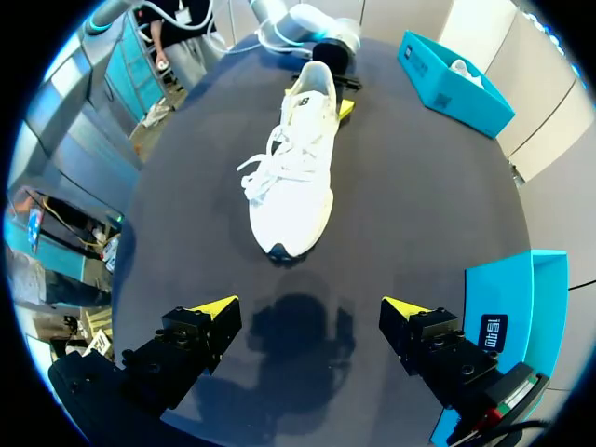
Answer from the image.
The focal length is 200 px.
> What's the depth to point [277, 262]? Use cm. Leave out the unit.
25.2
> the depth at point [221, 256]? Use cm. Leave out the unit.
25.1
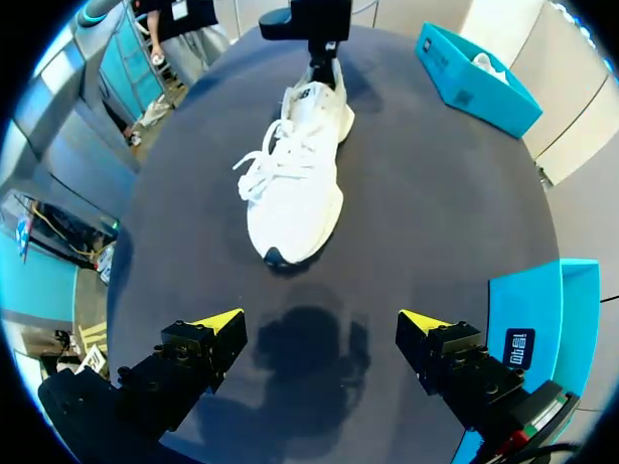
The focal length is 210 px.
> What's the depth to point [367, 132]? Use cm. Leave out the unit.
32.3
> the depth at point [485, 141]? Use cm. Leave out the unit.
32.9
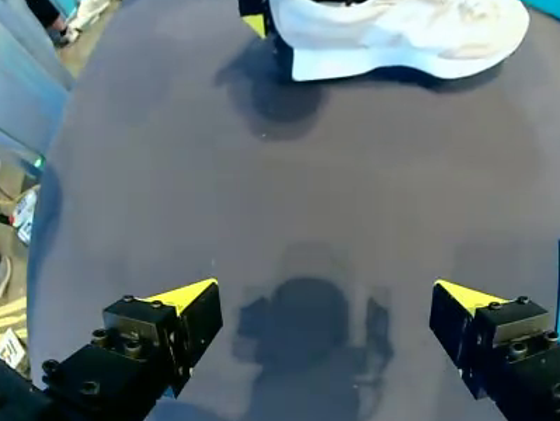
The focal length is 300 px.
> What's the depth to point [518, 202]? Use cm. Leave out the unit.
23.1
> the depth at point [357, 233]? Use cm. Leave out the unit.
24.9
